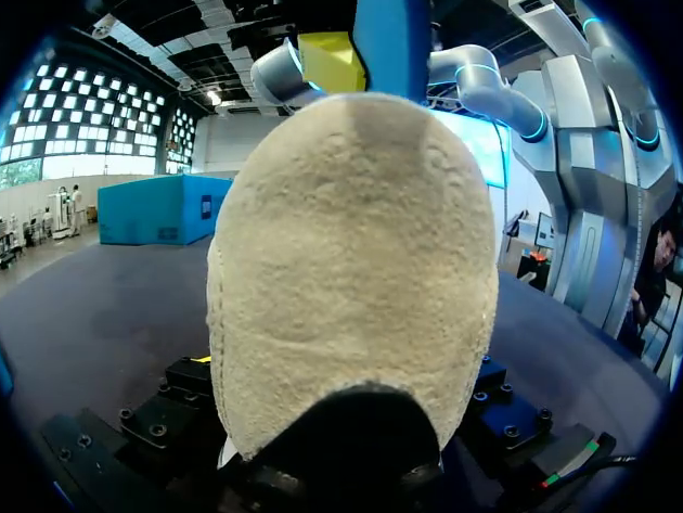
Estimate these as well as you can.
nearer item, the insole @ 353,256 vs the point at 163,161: the insole @ 353,256
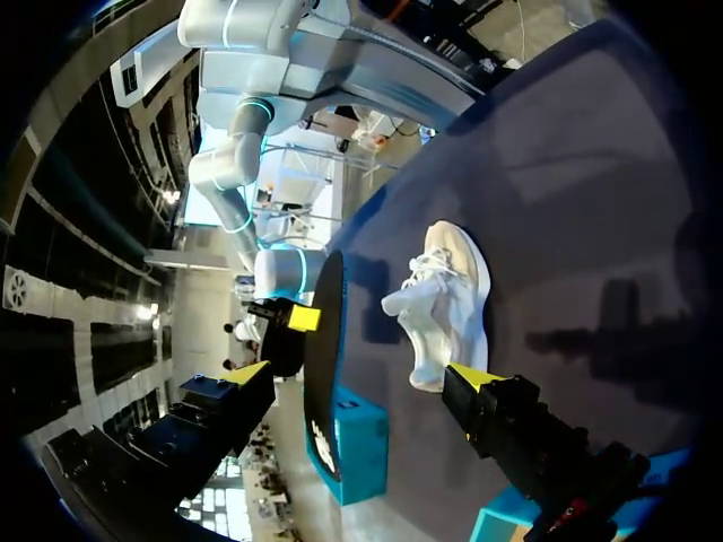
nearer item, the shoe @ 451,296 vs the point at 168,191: the shoe @ 451,296
